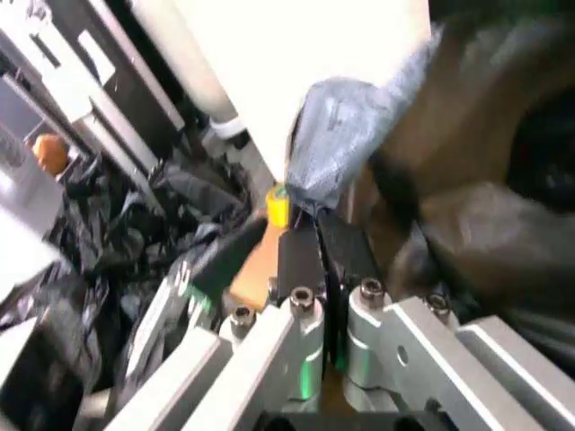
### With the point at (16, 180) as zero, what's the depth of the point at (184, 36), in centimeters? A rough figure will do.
around -22 centimeters

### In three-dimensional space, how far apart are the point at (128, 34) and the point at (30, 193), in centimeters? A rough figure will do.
around 72 centimeters

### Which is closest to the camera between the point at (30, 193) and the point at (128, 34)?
the point at (128, 34)

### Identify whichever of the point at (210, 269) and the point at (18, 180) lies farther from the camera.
the point at (18, 180)

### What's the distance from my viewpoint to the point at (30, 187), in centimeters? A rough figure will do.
around 123 centimeters

